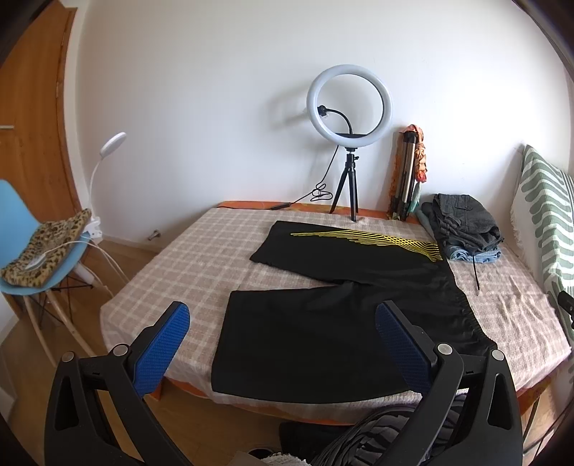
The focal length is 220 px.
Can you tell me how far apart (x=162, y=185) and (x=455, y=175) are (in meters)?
1.263

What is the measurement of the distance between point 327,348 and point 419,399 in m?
0.168

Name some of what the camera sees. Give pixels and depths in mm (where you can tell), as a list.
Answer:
- tripod [352, 179]: 632 mm
- blue chair [13, 212]
- checked bed cover [187, 265]: 494 mm

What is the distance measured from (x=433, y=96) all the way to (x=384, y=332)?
789mm

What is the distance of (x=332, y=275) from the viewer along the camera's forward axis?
1.383ft

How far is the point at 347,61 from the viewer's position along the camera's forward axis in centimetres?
51.3

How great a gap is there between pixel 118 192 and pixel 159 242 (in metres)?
0.425

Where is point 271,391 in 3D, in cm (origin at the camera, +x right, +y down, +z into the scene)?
(-1.5, 20.7, 24.3)

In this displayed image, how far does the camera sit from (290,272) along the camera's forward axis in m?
0.460

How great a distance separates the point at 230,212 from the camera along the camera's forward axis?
2.485 ft

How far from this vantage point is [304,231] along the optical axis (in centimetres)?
59.8

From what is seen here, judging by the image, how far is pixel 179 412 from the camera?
0.459 m

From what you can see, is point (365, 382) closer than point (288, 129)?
Yes

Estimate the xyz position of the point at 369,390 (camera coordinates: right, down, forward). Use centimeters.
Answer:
(11.7, 20.6, 22.7)

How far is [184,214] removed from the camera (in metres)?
0.991

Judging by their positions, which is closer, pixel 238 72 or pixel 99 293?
pixel 238 72

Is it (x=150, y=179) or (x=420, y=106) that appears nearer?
(x=420, y=106)

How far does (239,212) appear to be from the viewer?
753 mm
